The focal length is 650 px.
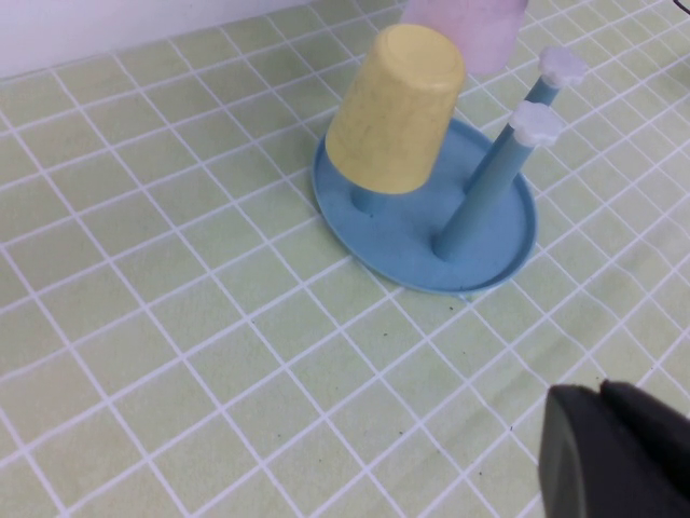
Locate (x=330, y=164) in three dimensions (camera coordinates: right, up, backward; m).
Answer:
(-0.006, 0.078, -0.493)

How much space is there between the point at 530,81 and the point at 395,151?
0.991 feet

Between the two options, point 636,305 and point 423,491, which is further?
point 636,305

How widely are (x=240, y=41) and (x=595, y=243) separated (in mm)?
336

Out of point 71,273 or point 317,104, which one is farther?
point 317,104

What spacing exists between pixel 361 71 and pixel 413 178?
74 millimetres

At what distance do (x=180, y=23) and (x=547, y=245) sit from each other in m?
0.336

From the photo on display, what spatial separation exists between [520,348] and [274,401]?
0.603 feet

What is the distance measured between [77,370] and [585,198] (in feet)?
1.413

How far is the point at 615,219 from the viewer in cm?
56.6

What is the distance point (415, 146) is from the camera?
0.401 m

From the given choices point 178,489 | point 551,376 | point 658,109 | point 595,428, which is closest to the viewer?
point 595,428

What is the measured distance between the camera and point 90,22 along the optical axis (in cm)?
45.3

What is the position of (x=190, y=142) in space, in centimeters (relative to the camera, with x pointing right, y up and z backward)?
(-10.5, 8.9, -46.8)

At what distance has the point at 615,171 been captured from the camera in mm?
603

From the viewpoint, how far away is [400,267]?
0.460m

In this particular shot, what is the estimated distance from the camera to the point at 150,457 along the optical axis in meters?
0.345

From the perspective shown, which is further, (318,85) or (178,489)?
(318,85)

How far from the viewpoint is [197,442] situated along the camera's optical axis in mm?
356

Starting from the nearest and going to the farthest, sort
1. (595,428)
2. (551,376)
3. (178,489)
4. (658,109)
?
1. (595,428)
2. (178,489)
3. (551,376)
4. (658,109)

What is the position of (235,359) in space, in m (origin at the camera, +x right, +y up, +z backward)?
(-0.061, -0.055, -0.389)

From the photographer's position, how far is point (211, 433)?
1.186 feet

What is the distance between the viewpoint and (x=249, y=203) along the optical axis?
1.496ft
